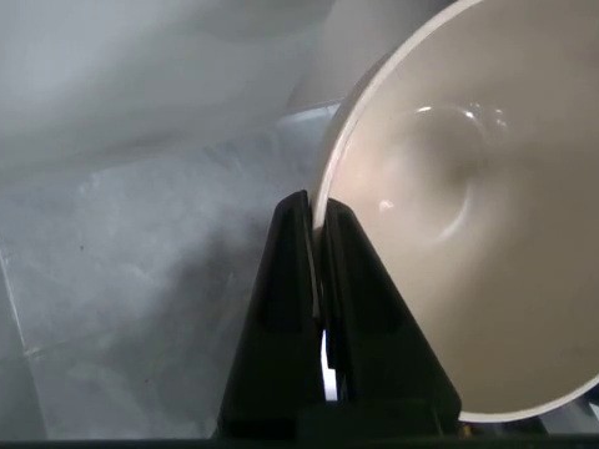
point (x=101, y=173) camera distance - 61 cm
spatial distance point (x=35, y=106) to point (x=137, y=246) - 36 cm
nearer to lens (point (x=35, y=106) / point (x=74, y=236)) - point (x=35, y=106)
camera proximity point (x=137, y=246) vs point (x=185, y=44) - point (x=185, y=44)
